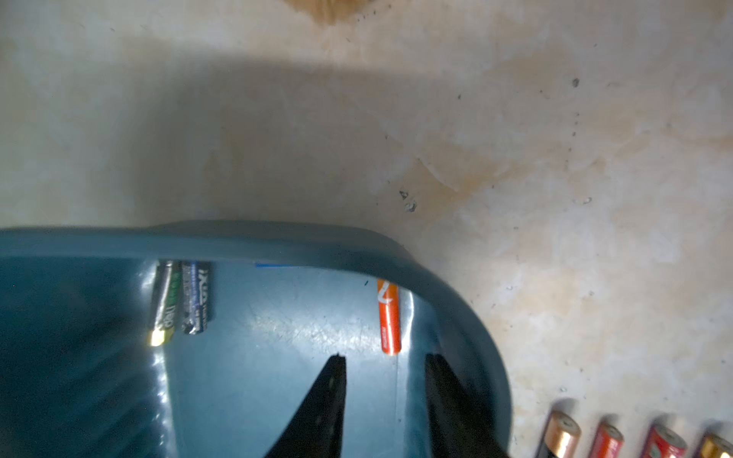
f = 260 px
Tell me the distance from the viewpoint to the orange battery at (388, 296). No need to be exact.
0.12 metres from the camera.
